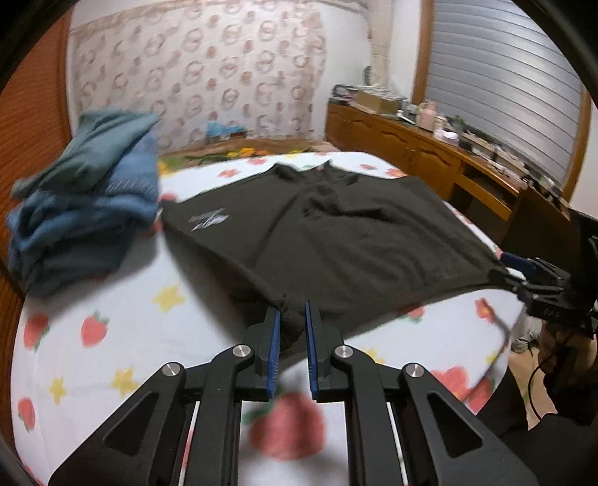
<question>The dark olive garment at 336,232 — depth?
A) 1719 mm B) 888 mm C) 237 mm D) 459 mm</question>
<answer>C</answer>
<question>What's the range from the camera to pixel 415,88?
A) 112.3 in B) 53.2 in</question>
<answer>B</answer>
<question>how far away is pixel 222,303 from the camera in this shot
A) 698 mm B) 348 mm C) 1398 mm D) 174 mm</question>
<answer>D</answer>
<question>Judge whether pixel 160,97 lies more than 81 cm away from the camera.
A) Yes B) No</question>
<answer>A</answer>
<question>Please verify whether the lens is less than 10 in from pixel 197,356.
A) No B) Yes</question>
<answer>B</answer>
